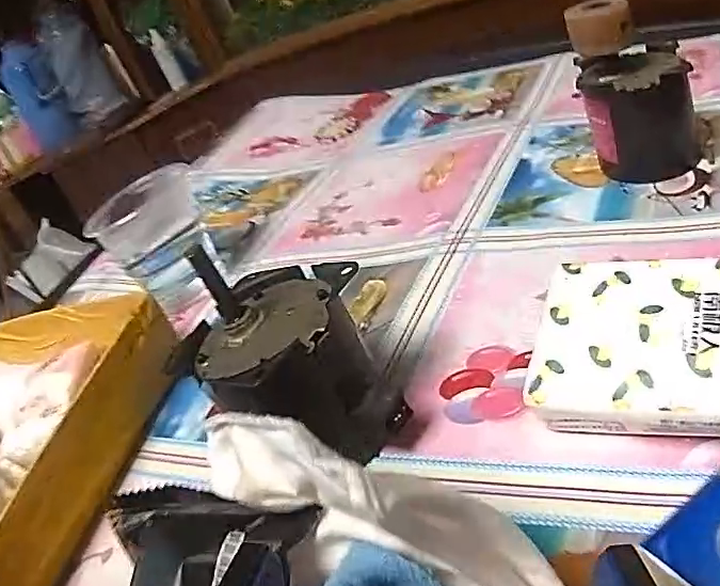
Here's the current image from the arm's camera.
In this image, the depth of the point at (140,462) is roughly 30 centimeters.
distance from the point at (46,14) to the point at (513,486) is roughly 189 centimeters
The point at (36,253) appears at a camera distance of 193 centimeters.
